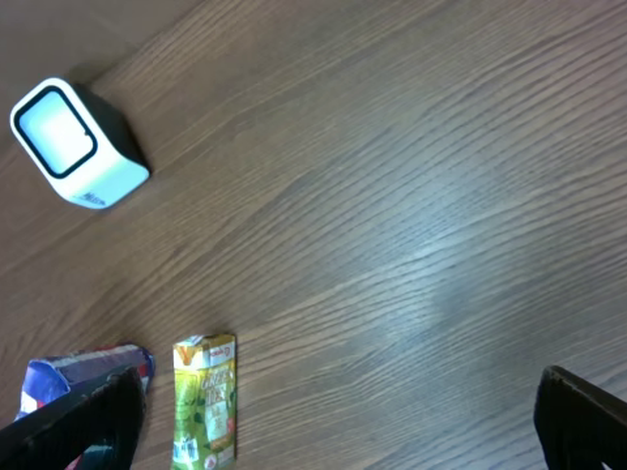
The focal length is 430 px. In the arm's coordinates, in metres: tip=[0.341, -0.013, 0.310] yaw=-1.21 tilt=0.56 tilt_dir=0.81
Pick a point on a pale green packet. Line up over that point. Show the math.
Pale green packet: at (203, 353)
Spot straight below the gripper: (427, 292)
Gap right in the picture ~ -0.208 m
Gap up in the picture ~ -0.058 m
Picture right, in the arm's axes = (cos(yaw), sin(yaw)) = (cos(-1.21), sin(-1.21)) = (0.353, -0.936)
Picture up, in the arm's axes = (-sin(yaw), cos(yaw)) = (0.936, 0.353)
Move = gap right * picture right + gap up * picture up = -0.208 * (0.353, -0.936) + (-0.058) * (0.936, 0.353) = (-0.128, 0.174) m
New position = tip + move = (0.341, -0.013) + (-0.128, 0.174) = (0.213, 0.161) m
Distance to move = sqrt((-0.128)**2 + 0.174**2) = 0.216 m
Lined up before the move (within 0.02 m)? 0.216 >= 0.02, so no
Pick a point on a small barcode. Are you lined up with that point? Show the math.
Small barcode: at (186, 449)
Spot straight below the gripper: (427, 292)
Gap right in the picture ~ -0.216 m
Gap up in the picture ~ -0.145 m
Picture right, in the arm's axes = (cos(yaw), sin(yaw)) = (cos(-1.21), sin(-1.21)) = (0.353, -0.936)
Picture up, in the arm's axes = (-sin(yaw), cos(yaw)) = (0.936, 0.353)
Move = gap right * picture right + gap up * picture up = -0.216 * (0.353, -0.936) + (-0.145) * (0.936, 0.353) = (-0.212, 0.151) m
New position = tip + move = (0.341, -0.013) + (-0.212, 0.151) = (0.129, 0.138) m
Distance to move = sqrt((-0.212)**2 + 0.151**2) = 0.260 m
Lined up (within 0.02 m)? 0.260 >= 0.02, so no
